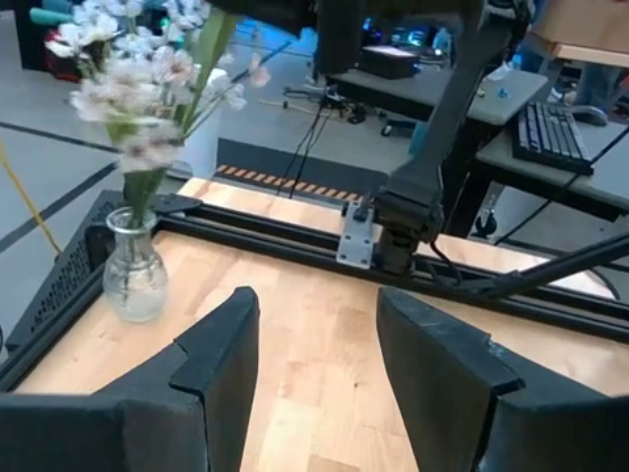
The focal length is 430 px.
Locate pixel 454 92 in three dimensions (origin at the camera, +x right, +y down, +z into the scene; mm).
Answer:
(179, -186, 564)

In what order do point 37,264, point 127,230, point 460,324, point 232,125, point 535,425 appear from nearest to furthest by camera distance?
1. point 535,425
2. point 460,324
3. point 127,230
4. point 37,264
5. point 232,125

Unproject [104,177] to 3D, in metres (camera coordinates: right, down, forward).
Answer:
(-1.355, -0.376, 2.627)

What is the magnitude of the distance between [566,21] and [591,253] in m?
1.970

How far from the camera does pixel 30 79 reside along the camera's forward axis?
3.803 m

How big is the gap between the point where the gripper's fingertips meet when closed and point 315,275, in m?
0.525

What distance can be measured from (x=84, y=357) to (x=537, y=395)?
496 mm

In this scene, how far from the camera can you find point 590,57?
82.29 inches

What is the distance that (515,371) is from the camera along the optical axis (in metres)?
0.066

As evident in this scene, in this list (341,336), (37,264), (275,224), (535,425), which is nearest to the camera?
(535,425)

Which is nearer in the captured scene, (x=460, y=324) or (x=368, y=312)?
(x=460, y=324)

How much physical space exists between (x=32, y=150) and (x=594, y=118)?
3138 mm

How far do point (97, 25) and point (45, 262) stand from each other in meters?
1.960

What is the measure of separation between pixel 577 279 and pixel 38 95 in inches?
167.48

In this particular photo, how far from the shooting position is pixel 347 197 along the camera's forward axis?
2734mm

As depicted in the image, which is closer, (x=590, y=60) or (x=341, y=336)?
(x=341, y=336)

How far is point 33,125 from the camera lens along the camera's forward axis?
10.106 ft

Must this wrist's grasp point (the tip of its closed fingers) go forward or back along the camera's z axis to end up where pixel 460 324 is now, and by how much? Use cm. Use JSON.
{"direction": "back", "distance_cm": 2.6}

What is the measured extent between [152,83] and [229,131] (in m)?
3.085

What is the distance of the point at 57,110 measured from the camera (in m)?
3.350

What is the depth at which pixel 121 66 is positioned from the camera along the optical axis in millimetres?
316

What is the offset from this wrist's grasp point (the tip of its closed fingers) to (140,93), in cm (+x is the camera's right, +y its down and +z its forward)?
(-13.8, -13.2, 21.3)

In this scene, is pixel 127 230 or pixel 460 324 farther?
pixel 127 230

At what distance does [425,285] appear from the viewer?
633 mm

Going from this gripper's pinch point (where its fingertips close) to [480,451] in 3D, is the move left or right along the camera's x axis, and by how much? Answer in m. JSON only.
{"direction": "right", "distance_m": 0.023}

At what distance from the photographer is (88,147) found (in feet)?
9.619

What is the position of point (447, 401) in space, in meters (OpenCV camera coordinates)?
(0.022, 0.028, 0.073)
